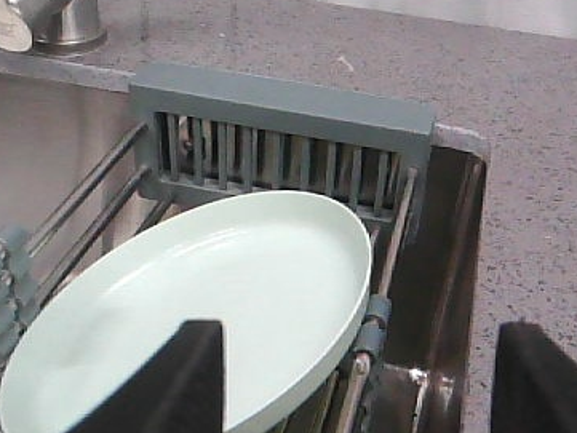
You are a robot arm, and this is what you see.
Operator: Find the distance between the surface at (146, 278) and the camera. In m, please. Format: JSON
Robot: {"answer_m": 0.446}
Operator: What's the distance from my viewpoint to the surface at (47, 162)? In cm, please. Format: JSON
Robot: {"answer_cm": 57.2}
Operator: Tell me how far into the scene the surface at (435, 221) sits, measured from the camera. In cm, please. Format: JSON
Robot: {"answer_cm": 49.5}
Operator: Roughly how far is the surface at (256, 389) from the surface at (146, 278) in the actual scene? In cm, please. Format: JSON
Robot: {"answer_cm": 12.5}
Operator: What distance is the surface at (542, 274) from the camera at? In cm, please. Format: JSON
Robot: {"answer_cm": 36.6}
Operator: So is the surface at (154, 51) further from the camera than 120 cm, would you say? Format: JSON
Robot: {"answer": false}
